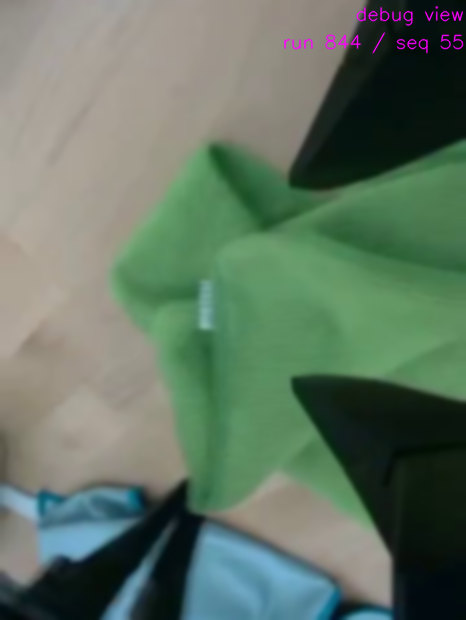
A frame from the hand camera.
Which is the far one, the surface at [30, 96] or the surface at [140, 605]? surface at [30, 96]
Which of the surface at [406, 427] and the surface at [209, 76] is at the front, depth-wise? surface at [406, 427]
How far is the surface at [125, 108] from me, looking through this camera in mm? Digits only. 195
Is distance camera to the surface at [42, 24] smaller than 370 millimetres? yep
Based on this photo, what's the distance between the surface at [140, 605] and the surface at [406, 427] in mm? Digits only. 158
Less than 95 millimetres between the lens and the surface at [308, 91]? nope
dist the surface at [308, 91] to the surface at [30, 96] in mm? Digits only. 133
